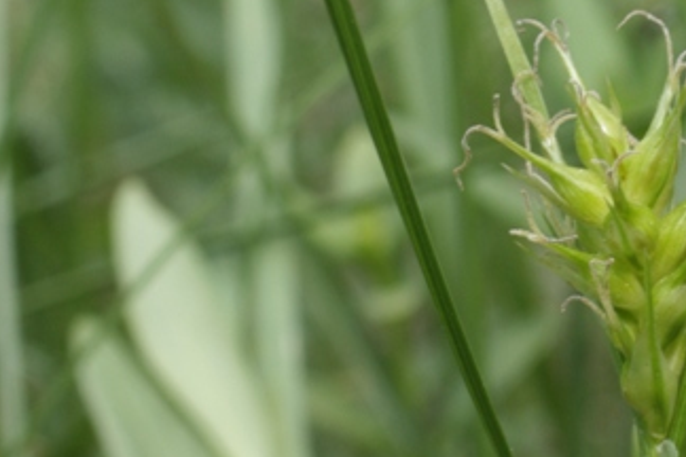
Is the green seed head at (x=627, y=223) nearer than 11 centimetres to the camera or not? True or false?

true

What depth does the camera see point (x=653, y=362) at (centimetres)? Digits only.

8.9

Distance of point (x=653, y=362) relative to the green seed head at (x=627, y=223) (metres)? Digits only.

0.005

